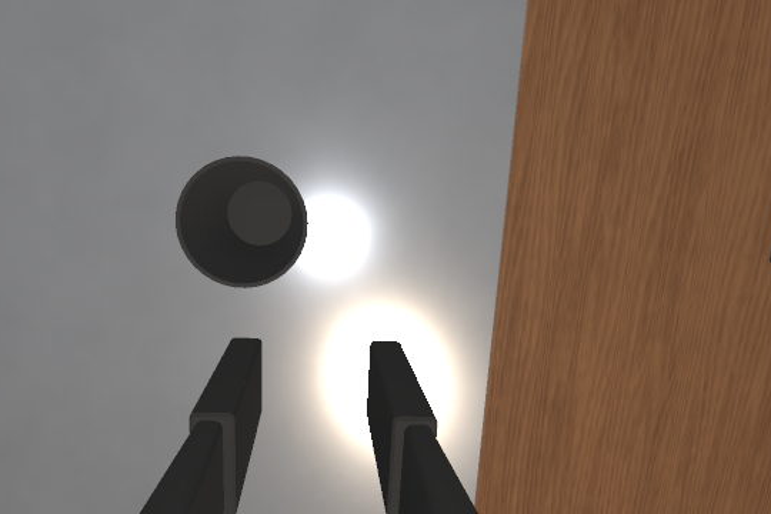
Check: the cup at (242, 222) lies to the left of the end effector?
yes
Which way is pixel (6, 360) from the gripper, left or right? Tell me briefly.
Confirmed: left.
From this vantage point, how far off is the cup at (242, 222)? Use meters. Tell me briefly.
Roughly 0.348 m from the viewpoint.
From the wrist cam's point of view, where is pixel (139, 117) relative to the gripper's aim, horizontally and vertically? Use meters. Tell me briefly.
0.144 m to the left and 0.095 m up to line up with pixel (139, 117).
Would you say the end effector should go up or down, in its camera view, to point directly at the cup at (242, 222)? Tell me briefly.
Up, in its own frame.
How far forward until the jaws are level with pixel (6, 360)? Use meters. Tell me briefly.
0.256 m or so.
